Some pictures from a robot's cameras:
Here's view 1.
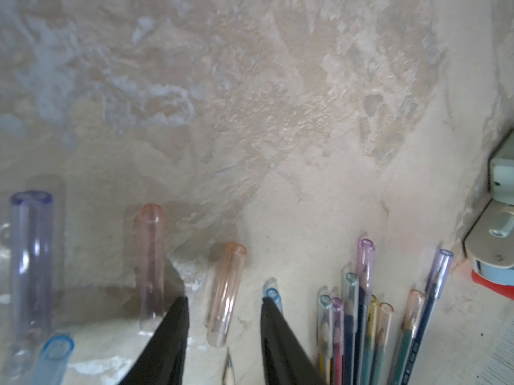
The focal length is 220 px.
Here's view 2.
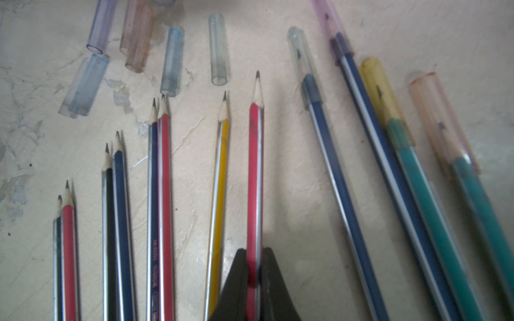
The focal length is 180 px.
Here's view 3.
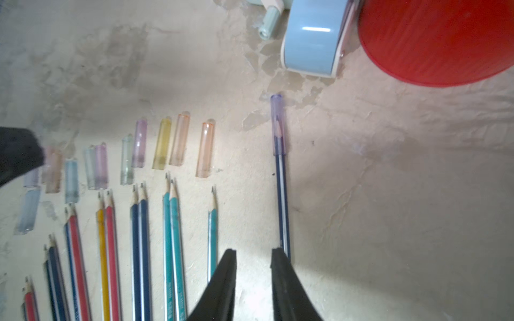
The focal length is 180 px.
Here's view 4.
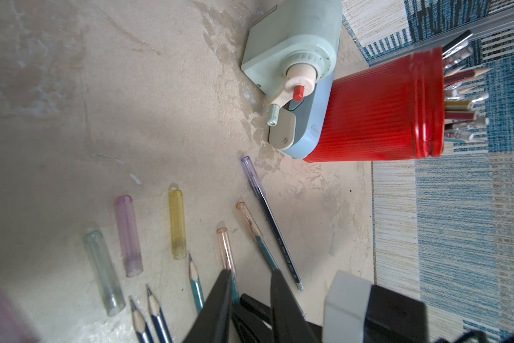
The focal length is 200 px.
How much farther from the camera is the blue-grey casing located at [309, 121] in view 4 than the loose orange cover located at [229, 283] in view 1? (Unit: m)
0.099 m
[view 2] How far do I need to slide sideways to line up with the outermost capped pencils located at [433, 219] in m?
0.078 m right
